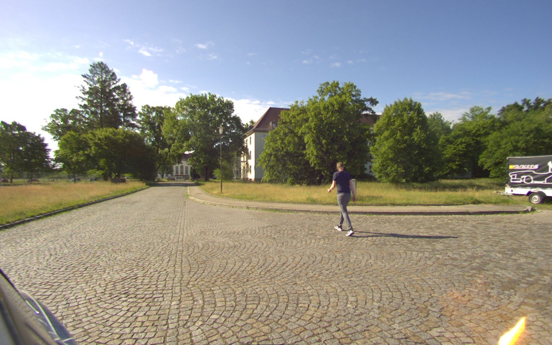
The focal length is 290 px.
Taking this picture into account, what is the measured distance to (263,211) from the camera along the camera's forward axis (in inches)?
491

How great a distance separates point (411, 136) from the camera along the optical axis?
129 ft

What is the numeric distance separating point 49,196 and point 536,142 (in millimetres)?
55924

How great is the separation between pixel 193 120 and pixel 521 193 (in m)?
48.0

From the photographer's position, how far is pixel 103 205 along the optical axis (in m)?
16.2

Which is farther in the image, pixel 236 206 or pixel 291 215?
pixel 236 206

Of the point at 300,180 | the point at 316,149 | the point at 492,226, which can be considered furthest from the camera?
the point at 300,180

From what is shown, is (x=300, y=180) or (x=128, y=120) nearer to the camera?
(x=300, y=180)

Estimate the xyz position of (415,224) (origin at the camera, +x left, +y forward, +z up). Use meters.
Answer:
(-4.27, 8.51, -1.52)

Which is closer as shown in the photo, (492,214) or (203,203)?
(492,214)

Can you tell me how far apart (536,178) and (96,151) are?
5950 centimetres

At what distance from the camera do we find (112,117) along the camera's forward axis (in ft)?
229

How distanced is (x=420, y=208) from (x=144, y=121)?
8038cm

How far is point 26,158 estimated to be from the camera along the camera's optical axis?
51243 mm

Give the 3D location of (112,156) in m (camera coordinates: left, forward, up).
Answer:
(29.28, 52.86, 2.73)

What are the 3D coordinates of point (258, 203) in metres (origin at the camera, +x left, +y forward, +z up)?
(0.70, 15.56, -1.67)

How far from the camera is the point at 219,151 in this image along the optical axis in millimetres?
57875

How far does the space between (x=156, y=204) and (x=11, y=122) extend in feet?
187

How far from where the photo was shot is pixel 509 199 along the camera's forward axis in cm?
1359

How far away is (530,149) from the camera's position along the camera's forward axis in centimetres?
4093

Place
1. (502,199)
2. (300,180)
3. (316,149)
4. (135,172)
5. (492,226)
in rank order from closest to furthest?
(492,226) < (502,199) < (316,149) < (300,180) < (135,172)

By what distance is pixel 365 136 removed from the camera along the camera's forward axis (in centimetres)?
3030

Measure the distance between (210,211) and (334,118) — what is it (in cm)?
1968
